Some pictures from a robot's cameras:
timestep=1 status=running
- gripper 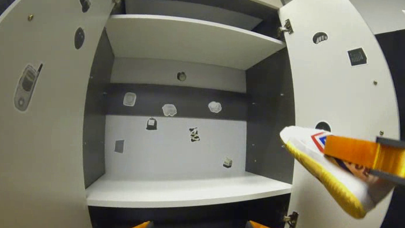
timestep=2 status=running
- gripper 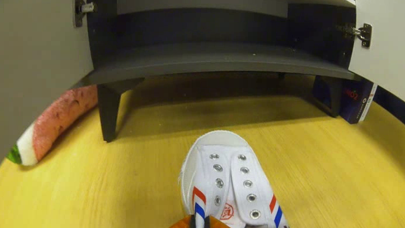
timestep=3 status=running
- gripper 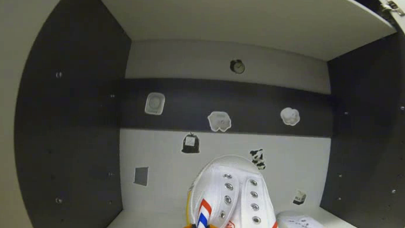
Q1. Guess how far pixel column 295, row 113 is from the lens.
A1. 34.6 cm

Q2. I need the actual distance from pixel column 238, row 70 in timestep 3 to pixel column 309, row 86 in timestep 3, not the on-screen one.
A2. 15.9 cm

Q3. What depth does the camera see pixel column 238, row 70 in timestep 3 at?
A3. 35.2 cm

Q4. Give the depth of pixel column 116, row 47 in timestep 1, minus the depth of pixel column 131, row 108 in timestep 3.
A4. 14.8 cm

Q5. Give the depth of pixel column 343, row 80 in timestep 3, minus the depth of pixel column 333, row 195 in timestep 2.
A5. 14.5 cm

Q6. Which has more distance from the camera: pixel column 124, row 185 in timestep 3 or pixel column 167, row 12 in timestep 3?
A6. pixel column 124, row 185 in timestep 3

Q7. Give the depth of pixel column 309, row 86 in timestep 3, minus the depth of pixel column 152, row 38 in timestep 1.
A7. -10.9 cm

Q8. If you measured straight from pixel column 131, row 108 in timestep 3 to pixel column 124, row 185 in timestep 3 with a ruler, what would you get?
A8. 17.6 cm

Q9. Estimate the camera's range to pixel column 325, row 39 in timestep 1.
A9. 31.8 cm

